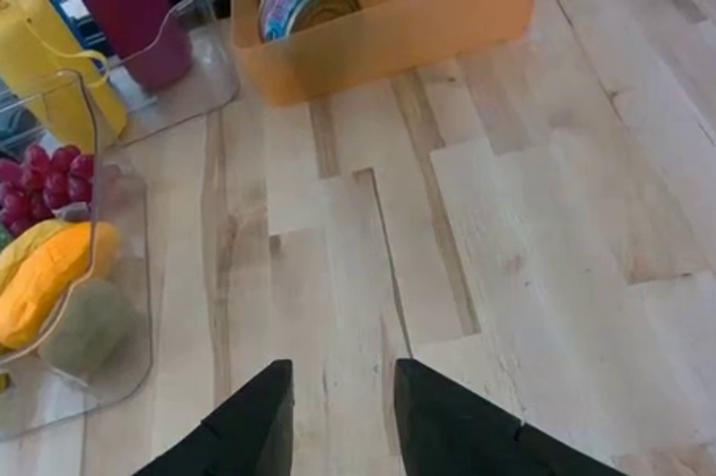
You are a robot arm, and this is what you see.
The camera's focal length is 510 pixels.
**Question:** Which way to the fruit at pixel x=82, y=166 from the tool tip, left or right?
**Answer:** Left.

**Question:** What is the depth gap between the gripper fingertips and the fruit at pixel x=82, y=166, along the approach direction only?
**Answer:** 345 mm.

